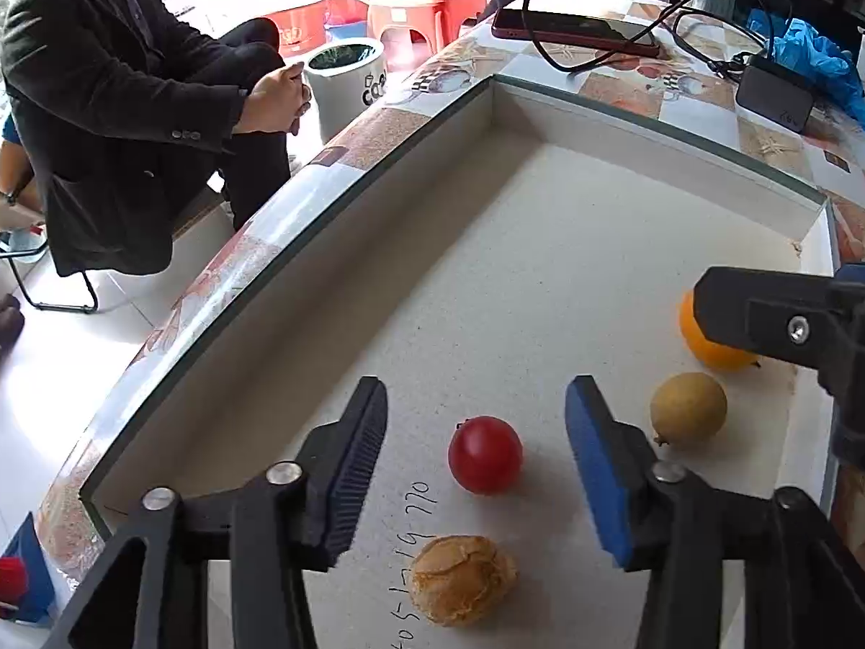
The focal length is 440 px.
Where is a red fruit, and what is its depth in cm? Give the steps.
Location: (484, 455)
Edges: (447, 455), (523, 455)
Apparent size = 523 - 447 = 76 px
Physical size ≈ 2.2 cm
Depth = focal length * physical size / apparent size = 440 * 2.2 / 76 = 12.7 cm
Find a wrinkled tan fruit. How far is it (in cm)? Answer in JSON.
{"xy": [462, 579], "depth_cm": 9.4}
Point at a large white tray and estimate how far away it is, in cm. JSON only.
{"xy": [558, 246], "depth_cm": 19.8}
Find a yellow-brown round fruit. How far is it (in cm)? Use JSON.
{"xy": [689, 408], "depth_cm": 12.3}
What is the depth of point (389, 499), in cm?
12.8
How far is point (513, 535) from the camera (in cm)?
12.0
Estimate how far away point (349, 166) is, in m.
0.237
